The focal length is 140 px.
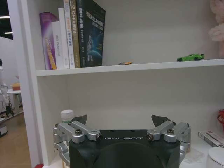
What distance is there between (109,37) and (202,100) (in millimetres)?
537

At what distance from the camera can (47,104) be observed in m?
0.51

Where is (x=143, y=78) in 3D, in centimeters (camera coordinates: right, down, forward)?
(15.3, -3.4, 66.5)

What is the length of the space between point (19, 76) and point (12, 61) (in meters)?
4.14

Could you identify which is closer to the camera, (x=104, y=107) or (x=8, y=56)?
(x=104, y=107)

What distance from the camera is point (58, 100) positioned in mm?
601

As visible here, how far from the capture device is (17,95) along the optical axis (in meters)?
3.57

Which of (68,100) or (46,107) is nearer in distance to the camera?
(46,107)

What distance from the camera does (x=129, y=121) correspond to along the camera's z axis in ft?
2.30

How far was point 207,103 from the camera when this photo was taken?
65.8 centimetres

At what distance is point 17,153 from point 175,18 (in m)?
2.41

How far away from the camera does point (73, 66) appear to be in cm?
49.7

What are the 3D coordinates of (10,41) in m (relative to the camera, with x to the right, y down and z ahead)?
(-2.979, -1.305, 4.004)

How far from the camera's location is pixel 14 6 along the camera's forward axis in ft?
2.20

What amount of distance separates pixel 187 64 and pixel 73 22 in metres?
0.40

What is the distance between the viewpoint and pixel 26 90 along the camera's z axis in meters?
0.73

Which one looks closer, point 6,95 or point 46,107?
point 46,107
